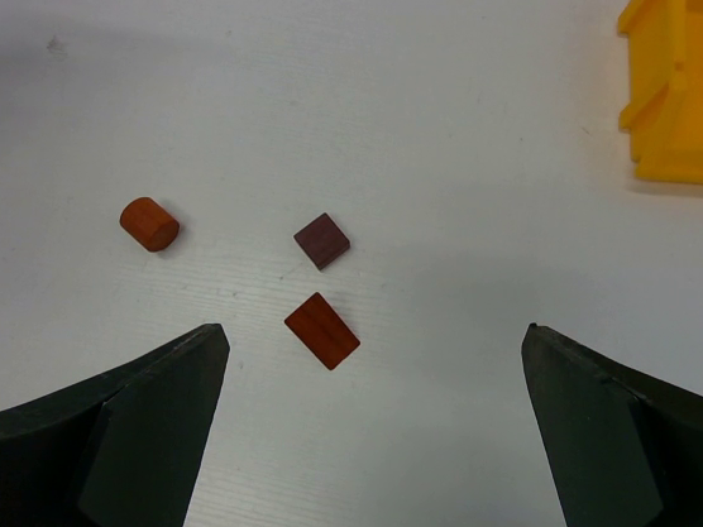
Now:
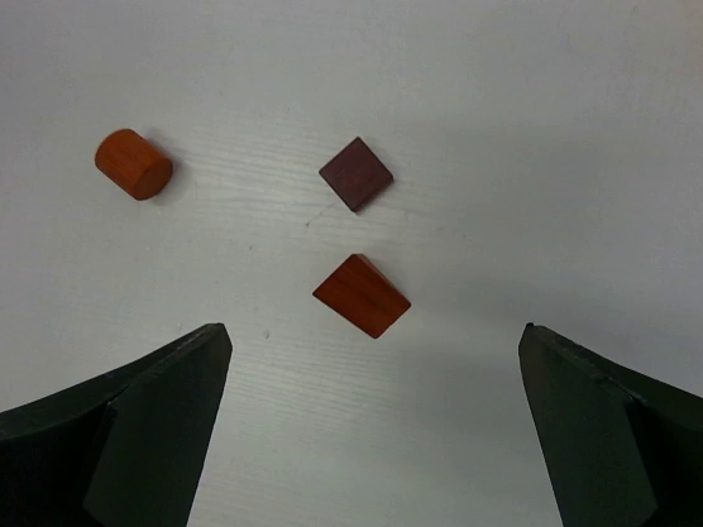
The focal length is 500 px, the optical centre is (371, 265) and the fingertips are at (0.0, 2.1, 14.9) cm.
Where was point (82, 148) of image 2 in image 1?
[107, 211]
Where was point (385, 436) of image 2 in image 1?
[335, 456]
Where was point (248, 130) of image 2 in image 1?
[241, 206]
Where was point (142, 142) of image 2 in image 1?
[158, 207]
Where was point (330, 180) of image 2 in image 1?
[301, 242]
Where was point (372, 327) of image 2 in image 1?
[328, 360]
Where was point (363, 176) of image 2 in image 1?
[327, 240]
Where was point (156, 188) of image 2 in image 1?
[164, 243]
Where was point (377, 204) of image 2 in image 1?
[336, 264]
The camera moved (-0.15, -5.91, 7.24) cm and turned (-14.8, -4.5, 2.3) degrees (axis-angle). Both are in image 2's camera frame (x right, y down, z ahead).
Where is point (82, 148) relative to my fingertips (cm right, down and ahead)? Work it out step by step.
In image 1: (107, 211)
Lens distortion: small
With the camera's turn undone = (107, 211) rotated by (14.8, 4.5, -2.3) degrees = (137, 89)
Shift in y = 89 - 148 = -59 px
Pixels from centre = 89 - 265 = -176 px
Depth = (focal length × move down - pixels from centre × move ahead) / shift = (500 × (-5.91) - (-176) × 7.24) / (-59) = (-2955 - (-1274.24)) / (-59) = -1680.76 / (-59) = 28.5 cm
Right of the camera ≈ -16.6 cm
Down from the camera ≈ -6.8 cm
Offset = (right, down, depth) - fingertips = (-16.6, -6.8, 28.5) - (0.0, 2.1, 14.9) = (-16.6, -8.9, 13.6) cm
Between the fingers? no
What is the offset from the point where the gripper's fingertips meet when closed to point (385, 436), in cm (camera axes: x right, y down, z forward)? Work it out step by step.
In image 1: (335, 456)
Lens distortion: small
With the camera's turn undone = (335, 456) rotated by (14.8, 4.5, -2.3) degrees = (380, 319)
Shift in y = 319 - 436 = -117 px
Pixels from centre = 319 - 265 = 54 px
Depth = (focal length × move down - pixels from centre × move ahead) / shift = (500 × (-5.91) - 54 × 7.24) / (-117) = (-2955 - 390.96) / (-117) = -3345.96 / (-117) = 28.6 cm
Right of the camera = (x - centre x) × depth / focal length = (385 - 371) × 28.6 / 500 = 0.8 cm
Down from the camera = (y - centre y) × depth / focal length = (436 - 265) × 28.6 / 500 = 9.8 cm
Offset = (right, down, depth) - fingertips = (0.8, 9.8, 28.6) - (0.0, 2.1, 14.9) = (0.8, 7.7, 13.7) cm
Between the fingers? no
